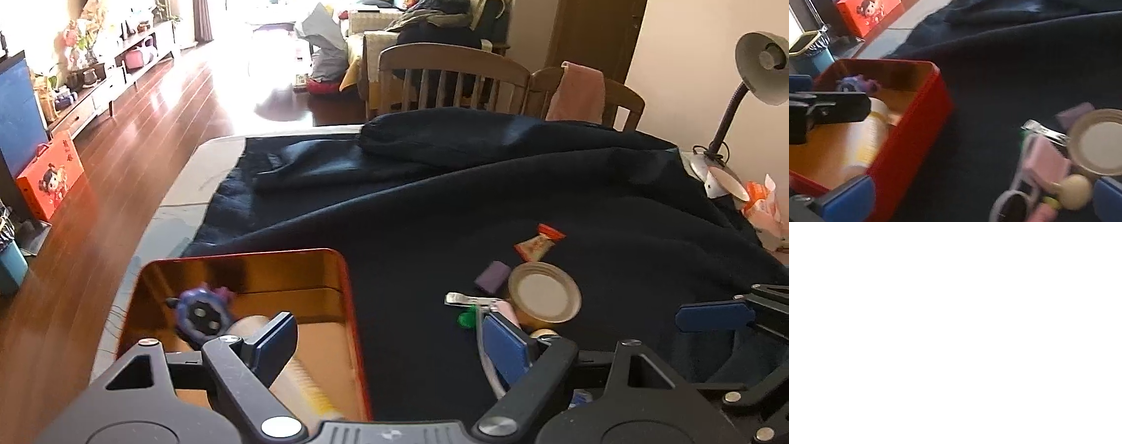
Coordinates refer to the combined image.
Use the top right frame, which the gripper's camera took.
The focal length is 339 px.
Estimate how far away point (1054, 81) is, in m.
0.39
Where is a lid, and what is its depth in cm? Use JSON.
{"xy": [1111, 142], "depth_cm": 29.4}
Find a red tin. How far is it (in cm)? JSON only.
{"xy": [911, 145], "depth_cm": 33.8}
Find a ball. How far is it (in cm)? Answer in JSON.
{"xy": [1075, 191], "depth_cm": 26.7}
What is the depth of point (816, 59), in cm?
185.2
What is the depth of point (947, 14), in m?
0.54
